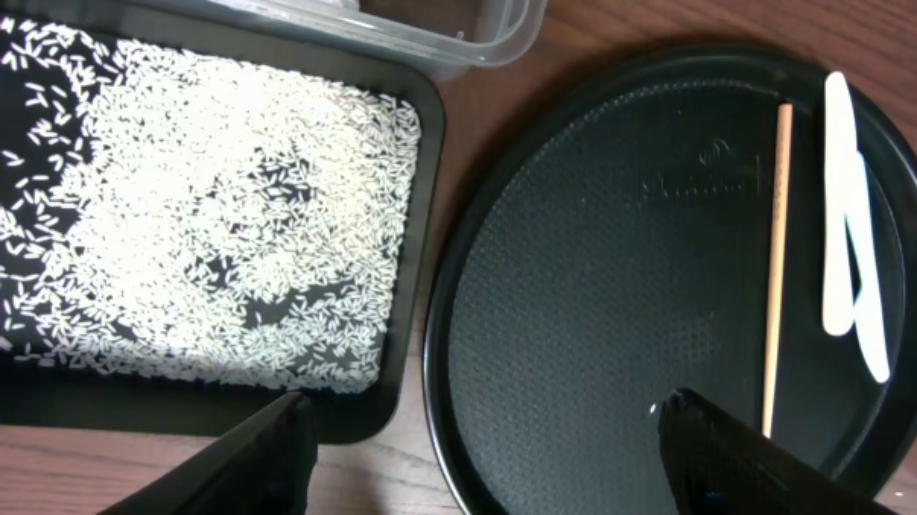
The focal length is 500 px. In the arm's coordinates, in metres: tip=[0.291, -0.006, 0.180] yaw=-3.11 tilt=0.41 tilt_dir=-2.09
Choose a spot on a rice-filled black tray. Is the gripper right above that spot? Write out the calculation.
Rice-filled black tray: at (55, 394)
Where the gripper would land: (416, 266)
Offset right in the image ~ -0.175 m
Offset up in the image ~ -0.059 m
Image right, in the arm's axes = (cos(yaw), sin(yaw)) = (cos(-3.11), sin(-3.11)) = (-1.000, -0.032)
Image up, in the arm's axes = (-sin(yaw), cos(yaw)) = (0.032, -1.000)
Move = offset right * image right + offset up * image up = -0.175 * (-1.000, -0.032) + (-0.059) * (0.032, -1.000) = (0.173, 0.065) m
Target = tip + move = (0.291, -0.006) + (0.173, 0.065) = (0.464, 0.059) m
Distance to move = sqrt(0.173**2 + 0.065**2) = 0.185 m
Lined up (within 0.02 m)? 0.185 >= 0.02, so no
